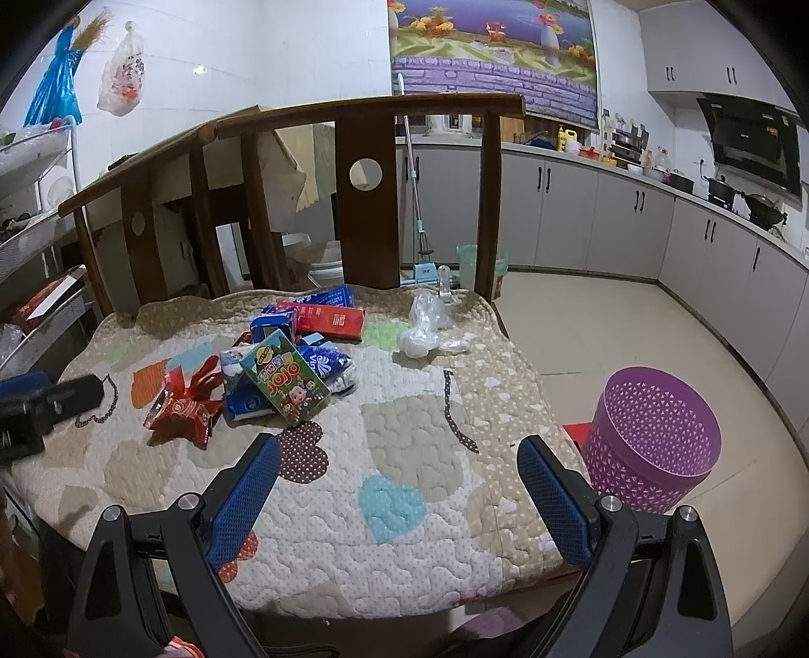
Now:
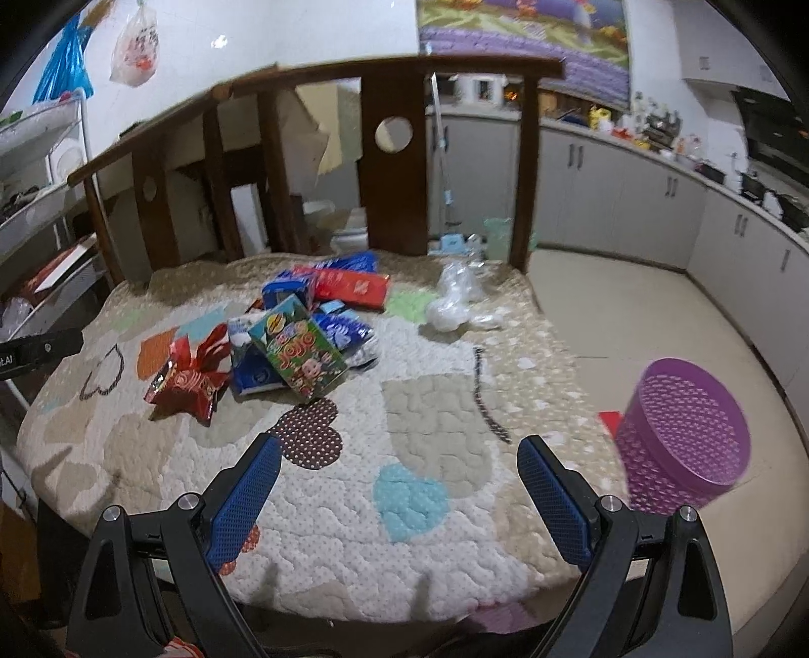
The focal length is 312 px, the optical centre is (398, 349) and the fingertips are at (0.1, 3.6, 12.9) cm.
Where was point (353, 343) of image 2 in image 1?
[334, 371]
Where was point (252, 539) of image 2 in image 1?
[251, 548]
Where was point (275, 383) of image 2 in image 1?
[265, 409]
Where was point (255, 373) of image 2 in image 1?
[246, 400]
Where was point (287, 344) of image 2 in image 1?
[276, 373]
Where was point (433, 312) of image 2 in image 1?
[405, 341]
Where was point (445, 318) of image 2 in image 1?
[416, 346]
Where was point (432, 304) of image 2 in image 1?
[404, 334]
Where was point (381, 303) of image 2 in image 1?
[358, 334]
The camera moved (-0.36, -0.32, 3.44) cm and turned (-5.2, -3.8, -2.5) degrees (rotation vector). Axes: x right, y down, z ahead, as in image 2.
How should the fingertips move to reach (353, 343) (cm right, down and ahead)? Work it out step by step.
Match in image 1: (334, 371)
Lens distortion: small
Without the rotation = (334, 371) rotated by (5.2, 3.8, 2.5) degrees = (355, 340)
Shift in y = 340 - 343 = -3 px, too small to triangulate
Depth by eye ≈ 29.8 cm
Right of the camera = (x - centre x) × depth / focal length = (353 - 398) × 29.8 / 312 = -4.3 cm
Down from the camera = (y - centre y) × depth / focal length = (343 - 349) × 29.8 / 312 = -0.6 cm
Offset = (right, down, depth) - fingertips = (-4.3, -0.6, 29.8) - (0.1, 3.6, 12.9) = (-4.4, -4.2, 16.9) cm
Would closing now pinch that exact spot? no
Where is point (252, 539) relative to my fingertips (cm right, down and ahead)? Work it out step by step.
Match in image 1: (251, 548)
Lens distortion: too large to triangulate
Depth by eye ≈ 17.9 cm
Right of the camera ≈ -10.8 cm
Down from the camera ≈ 14.0 cm
Offset = (right, down, depth) - fingertips = (-10.8, 14.0, 17.9) - (0.1, 3.6, 12.9) = (-10.9, 10.4, 5.0) cm
Would closing now pinch that exact spot? no
